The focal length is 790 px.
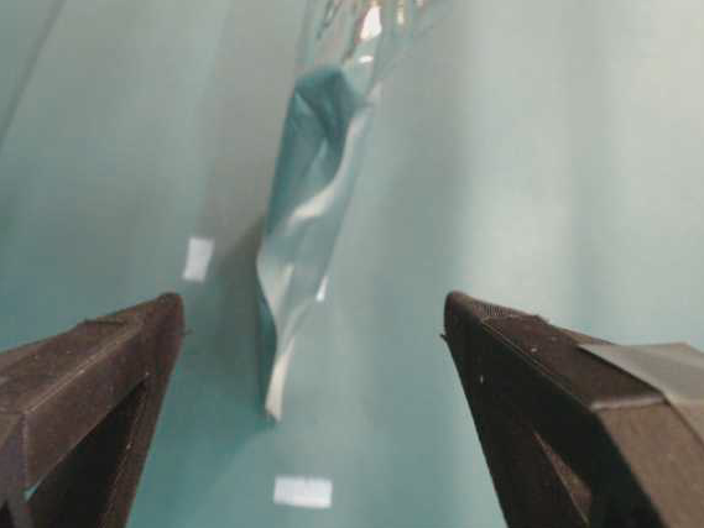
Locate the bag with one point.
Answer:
(311, 166)

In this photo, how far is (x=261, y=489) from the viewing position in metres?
0.223

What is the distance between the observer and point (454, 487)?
9.07 inches

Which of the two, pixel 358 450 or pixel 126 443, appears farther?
pixel 358 450

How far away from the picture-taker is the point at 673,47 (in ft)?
1.069

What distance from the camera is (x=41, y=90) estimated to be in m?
0.276

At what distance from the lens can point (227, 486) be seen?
0.222 meters

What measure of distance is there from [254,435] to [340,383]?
31mm

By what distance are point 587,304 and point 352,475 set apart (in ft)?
0.320

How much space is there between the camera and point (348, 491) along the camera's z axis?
22.6 centimetres

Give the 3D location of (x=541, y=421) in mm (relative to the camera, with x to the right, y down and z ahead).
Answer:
(24, 20, 100)

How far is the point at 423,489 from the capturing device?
0.229m

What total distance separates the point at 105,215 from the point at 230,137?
0.052 meters

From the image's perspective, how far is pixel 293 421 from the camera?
23.5cm

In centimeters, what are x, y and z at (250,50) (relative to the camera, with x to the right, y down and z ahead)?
(-3.8, -8.0, 29.6)

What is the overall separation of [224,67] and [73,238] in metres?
0.087

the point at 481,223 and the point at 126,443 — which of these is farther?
the point at 481,223

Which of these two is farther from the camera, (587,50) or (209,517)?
(587,50)
